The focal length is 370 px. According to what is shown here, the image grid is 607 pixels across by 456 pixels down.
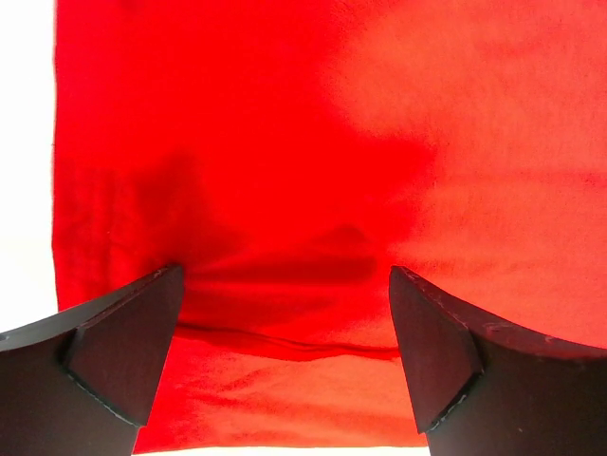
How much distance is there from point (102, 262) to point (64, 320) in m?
0.058

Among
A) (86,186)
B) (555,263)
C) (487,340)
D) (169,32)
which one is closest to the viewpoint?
(487,340)

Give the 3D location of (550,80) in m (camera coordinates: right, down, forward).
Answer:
(0.087, -0.052, 0.126)

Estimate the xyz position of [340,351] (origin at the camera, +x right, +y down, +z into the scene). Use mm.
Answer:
(23, 63, 195)

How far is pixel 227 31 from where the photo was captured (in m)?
0.103

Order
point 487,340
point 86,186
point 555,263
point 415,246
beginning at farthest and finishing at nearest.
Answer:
point 555,263
point 415,246
point 86,186
point 487,340

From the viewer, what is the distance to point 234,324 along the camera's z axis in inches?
6.90

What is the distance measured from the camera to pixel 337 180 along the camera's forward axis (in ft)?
0.450

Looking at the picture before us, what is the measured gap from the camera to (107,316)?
0.094 meters

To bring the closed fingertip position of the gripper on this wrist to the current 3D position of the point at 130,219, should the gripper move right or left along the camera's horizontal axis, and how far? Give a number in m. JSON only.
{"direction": "left", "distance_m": 0.055}

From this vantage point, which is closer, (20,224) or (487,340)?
(487,340)

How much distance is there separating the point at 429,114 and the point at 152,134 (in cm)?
9.2

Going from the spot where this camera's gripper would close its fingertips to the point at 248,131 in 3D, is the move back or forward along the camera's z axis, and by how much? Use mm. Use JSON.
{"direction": "back", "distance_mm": 28}

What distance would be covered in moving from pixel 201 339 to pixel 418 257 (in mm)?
108

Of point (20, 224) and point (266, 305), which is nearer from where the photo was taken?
point (20, 224)

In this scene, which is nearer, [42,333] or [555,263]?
[42,333]

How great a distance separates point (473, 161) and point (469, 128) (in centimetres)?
1.5

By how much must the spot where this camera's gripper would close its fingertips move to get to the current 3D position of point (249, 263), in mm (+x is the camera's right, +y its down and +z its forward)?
(-14, -4, 5)

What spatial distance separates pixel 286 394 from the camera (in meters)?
0.209

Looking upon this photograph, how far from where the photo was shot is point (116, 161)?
121 millimetres

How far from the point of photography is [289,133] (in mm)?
124

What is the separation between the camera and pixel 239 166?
12.8 cm

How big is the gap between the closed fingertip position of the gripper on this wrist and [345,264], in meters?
0.031

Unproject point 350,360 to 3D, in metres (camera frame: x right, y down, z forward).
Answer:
(0.029, 0.069, 0.200)

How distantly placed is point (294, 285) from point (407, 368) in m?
0.060

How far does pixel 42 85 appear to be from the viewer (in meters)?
0.104

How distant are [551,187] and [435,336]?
10.3 cm
